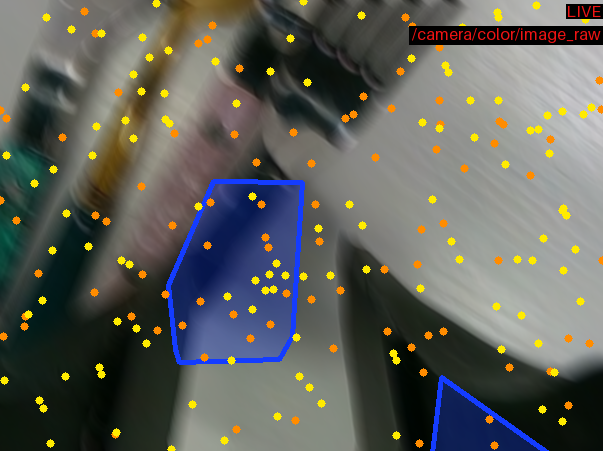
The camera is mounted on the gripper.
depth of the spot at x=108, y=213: 6.2 in
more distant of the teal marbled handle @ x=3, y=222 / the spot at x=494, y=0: the teal marbled handle @ x=3, y=222
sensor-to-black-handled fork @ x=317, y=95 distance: 5.5 in
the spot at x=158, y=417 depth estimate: 3.9 in
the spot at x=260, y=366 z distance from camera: 6.9 in
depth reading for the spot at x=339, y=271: 6.3 in
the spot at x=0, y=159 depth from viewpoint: 5.8 in
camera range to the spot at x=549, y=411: 1.4 in
